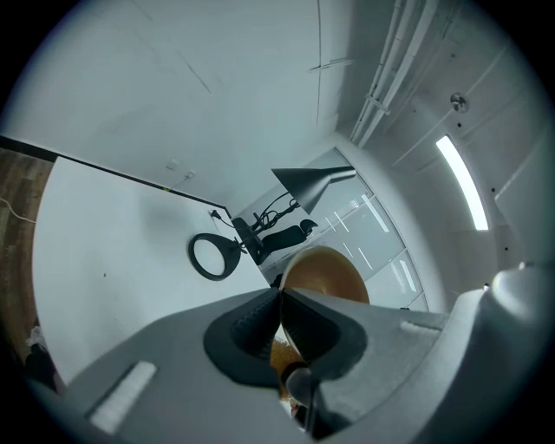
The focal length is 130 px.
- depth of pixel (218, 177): 4.9 ft
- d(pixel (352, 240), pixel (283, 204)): 4.1 ft
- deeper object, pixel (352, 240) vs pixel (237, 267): pixel (352, 240)
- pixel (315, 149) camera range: 6.7 ft
